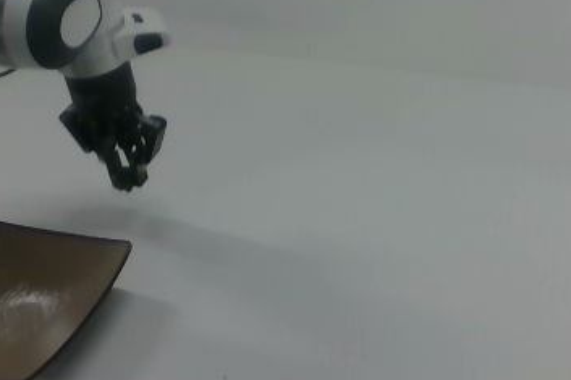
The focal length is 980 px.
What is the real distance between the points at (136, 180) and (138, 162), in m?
0.028
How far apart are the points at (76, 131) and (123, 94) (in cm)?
10.6
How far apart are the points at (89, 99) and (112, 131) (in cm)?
6.0
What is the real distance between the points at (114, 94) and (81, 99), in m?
0.036
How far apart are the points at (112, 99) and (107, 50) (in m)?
0.064
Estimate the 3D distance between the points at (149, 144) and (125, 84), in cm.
7.8
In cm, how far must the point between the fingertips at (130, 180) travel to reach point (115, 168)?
2.3
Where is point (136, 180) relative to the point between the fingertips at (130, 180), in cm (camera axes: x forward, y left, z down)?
-2.4, -1.1, -0.2
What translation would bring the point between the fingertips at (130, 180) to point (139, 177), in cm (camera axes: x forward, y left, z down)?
-2.3, -1.5, -0.6
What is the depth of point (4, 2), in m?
0.926
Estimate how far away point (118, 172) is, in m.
1.203
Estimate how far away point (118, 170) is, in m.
1.202
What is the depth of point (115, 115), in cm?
112.1
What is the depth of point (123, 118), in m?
1.119
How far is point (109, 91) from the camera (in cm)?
108.2
